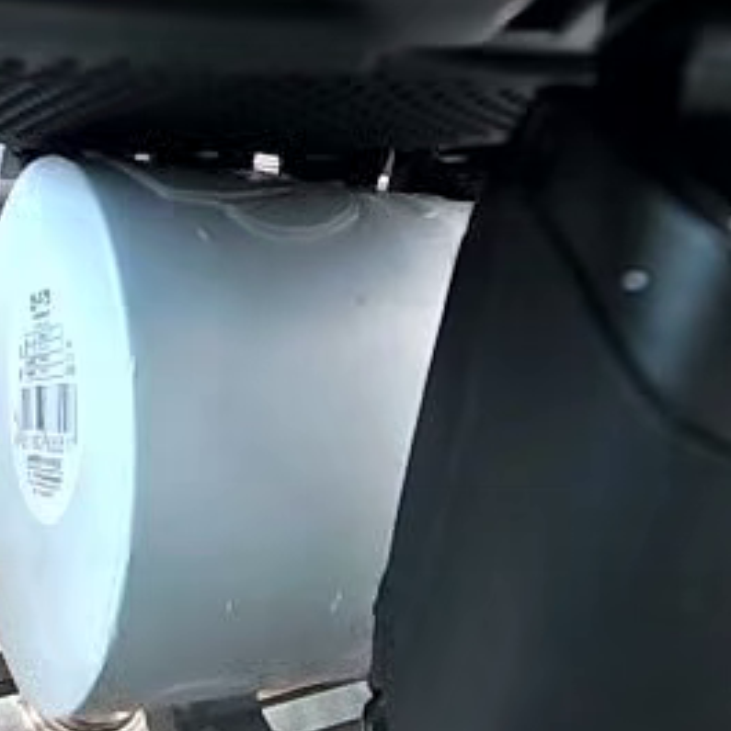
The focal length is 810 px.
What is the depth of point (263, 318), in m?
0.073
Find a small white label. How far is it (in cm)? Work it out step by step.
Position in the image: (42, 390)
Edge pixels: (45, 285), (45, 522)
Span in the image = 522 − 285 = 237 px
True span ≈ 2.5 cm
Depth = focal length × true span / span in the image = 810 × 2.5 / 237 = 8.5 cm
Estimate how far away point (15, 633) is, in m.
0.097
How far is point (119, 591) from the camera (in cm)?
7.2
